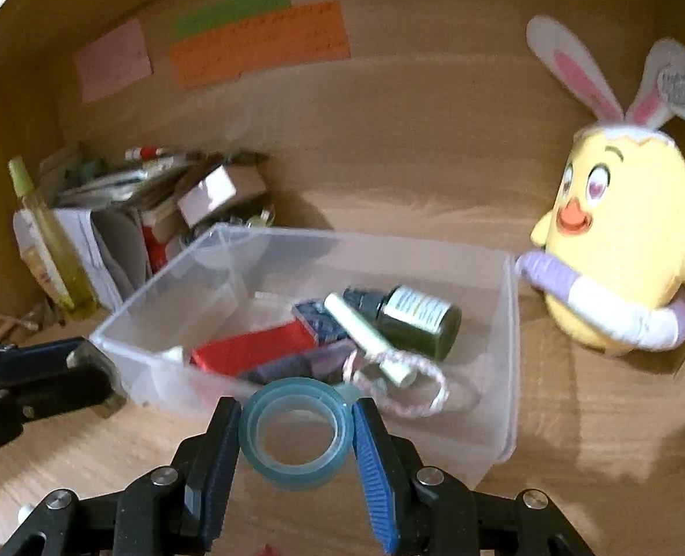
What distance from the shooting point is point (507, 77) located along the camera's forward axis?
0.27 meters

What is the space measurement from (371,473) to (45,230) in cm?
41.2

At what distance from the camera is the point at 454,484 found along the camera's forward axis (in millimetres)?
70

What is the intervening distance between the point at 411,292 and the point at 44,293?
1.716 feet

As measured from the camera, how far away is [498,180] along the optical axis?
0.33 metres

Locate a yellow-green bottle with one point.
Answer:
(50,243)

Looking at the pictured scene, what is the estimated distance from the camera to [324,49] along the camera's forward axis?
11.91 inches

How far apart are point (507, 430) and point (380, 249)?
174 mm

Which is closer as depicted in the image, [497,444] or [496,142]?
[497,444]

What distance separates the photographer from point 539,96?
269mm

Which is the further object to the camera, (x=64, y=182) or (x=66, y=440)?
(x=64, y=182)

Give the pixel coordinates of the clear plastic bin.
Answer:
(512, 353)

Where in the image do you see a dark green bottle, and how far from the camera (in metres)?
(416, 316), 0.244 metres

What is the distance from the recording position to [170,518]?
5.6cm

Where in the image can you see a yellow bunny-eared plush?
(619,249)

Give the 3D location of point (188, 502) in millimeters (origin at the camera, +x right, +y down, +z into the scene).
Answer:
(-32, 48, 60)

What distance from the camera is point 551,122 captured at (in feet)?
0.91

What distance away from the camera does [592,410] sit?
0.20m

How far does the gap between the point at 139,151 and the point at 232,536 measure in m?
0.45

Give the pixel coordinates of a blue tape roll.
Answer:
(297,436)

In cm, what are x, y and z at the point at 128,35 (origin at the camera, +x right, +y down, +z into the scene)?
(-24.9, -32.1, 31.7)

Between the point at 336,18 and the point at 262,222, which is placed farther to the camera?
the point at 262,222

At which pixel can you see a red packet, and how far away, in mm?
(253, 348), 255 mm
